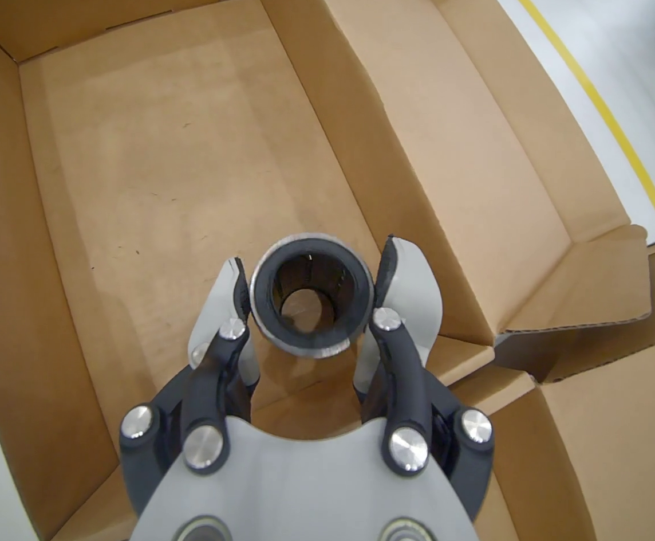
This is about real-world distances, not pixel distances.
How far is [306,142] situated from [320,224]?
0.207 ft

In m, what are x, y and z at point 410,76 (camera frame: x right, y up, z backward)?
(0.050, 0.119, -0.159)

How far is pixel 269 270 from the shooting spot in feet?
0.36

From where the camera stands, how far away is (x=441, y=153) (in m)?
0.15

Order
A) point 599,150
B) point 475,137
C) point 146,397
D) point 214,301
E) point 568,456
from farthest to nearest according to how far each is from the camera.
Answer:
point 599,150
point 475,137
point 146,397
point 568,456
point 214,301

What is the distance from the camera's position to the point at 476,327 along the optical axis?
133 mm

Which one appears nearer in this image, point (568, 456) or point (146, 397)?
point (568, 456)

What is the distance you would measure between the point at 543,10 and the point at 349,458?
6.485 feet

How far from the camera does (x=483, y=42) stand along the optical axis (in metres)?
0.26

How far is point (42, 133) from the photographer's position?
16.9 cm

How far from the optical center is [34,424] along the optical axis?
11.0 centimetres

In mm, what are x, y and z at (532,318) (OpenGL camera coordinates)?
(99, -23, -131)

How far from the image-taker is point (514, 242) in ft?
0.55

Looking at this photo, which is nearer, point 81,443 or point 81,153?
point 81,443

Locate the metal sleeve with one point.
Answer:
(328,277)

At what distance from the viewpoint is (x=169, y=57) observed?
188 mm

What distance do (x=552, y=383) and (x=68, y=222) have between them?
0.29 m

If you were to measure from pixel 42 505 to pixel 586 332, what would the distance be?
0.24 meters
